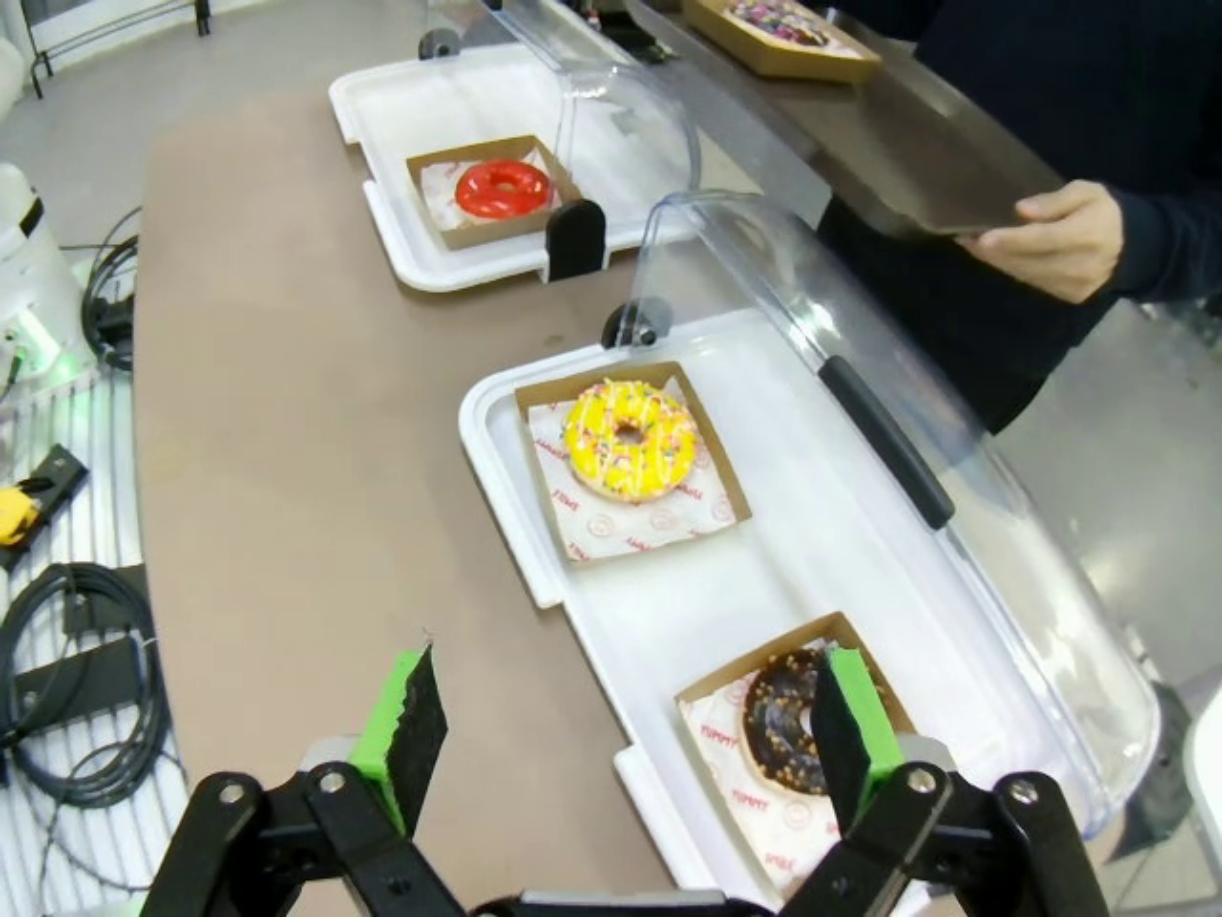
Query: Which way, right or left, would the red-glazed donut at x=499, y=190 travel in the picture if someone kicked it straight at the dark chocolate donut at x=778, y=736?
Result: right
Query: If one person said the red-glazed donut at x=499, y=190 is left of the dark chocolate donut at x=778, y=736 and another said the dark chocolate donut at x=778, y=736 is left of the red-glazed donut at x=499, y=190, which claim would be right, the second claim or the first claim?
Result: the first claim
Query: Suppose both were swapped for identical balls at the same spots. Which ball would appear tinier, the dark chocolate donut at x=778, y=736 or the red-glazed donut at x=499, y=190?
Result: the red-glazed donut
Query: Working up from the photo's lower edge, would the yellow donut at x=631, y=438 be met later than the red-glazed donut at x=499, y=190?
Result: no
